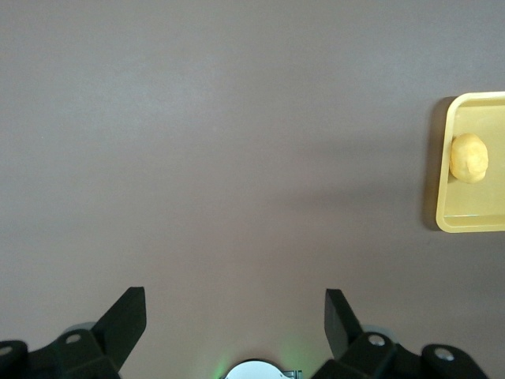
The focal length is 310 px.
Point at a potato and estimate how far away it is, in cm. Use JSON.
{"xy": [469, 150], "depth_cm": 54.5}
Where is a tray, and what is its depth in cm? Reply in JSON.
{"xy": [467, 207], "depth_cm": 60.3}
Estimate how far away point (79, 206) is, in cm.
61.2
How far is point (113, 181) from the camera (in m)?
0.600
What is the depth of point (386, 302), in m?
0.647
